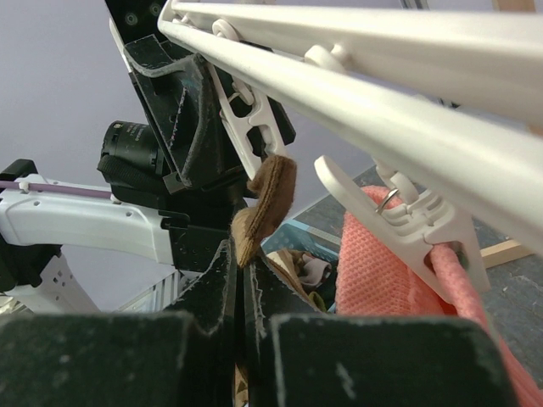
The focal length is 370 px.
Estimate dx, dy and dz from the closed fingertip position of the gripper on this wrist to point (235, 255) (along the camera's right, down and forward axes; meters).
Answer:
(0.000, 0.000, -0.030)

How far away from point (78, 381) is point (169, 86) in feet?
0.627

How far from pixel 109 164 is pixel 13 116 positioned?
0.520m

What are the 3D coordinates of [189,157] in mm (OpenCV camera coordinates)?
(-41, -23, 179)

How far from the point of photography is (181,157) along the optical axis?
0.198 m

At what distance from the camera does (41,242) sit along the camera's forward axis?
35.1 centimetres

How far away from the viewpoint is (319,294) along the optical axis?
0.486m

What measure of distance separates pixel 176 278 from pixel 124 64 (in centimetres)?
48.5

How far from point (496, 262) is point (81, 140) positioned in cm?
71.8

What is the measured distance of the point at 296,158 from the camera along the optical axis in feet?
2.650

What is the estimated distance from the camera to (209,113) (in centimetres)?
15.4

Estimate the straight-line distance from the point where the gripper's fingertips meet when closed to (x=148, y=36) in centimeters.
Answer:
15.6

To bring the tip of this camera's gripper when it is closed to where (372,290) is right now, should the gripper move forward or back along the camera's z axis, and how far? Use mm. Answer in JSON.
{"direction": "back", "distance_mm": 36}

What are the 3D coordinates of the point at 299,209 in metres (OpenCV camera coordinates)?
(0.062, 0.014, 0.839)

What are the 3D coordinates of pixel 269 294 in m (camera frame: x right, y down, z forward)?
(-0.001, 0.022, 0.088)

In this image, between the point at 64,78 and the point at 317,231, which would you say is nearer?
the point at 317,231

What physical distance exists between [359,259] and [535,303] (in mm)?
414

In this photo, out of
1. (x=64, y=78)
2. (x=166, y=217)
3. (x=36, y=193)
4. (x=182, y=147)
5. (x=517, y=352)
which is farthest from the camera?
(x=64, y=78)

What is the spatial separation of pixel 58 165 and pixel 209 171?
651mm

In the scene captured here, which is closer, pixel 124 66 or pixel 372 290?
pixel 372 290

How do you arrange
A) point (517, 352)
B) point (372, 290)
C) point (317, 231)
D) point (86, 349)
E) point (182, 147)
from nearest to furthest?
point (86, 349)
point (372, 290)
point (182, 147)
point (517, 352)
point (317, 231)

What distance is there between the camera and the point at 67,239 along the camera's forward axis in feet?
1.138

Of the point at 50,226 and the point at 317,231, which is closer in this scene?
the point at 50,226

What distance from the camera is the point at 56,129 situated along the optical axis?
26.57 inches

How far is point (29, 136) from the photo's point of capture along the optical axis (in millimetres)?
670

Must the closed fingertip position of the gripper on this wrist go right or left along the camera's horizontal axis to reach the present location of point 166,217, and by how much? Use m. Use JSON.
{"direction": "left", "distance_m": 0.082}

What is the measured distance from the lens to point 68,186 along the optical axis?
34.8 centimetres
